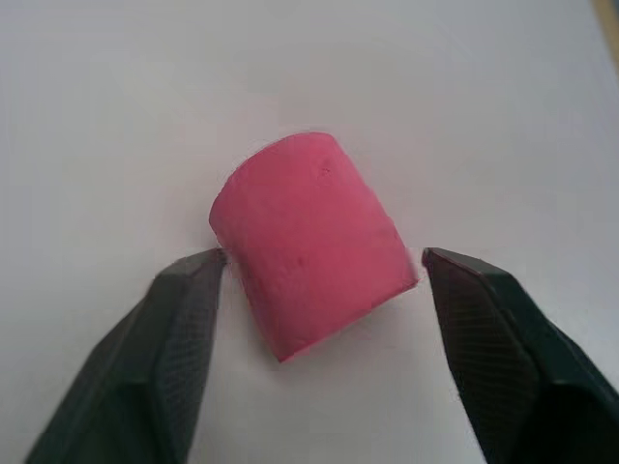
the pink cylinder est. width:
42 millimetres
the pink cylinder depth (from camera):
91 millimetres
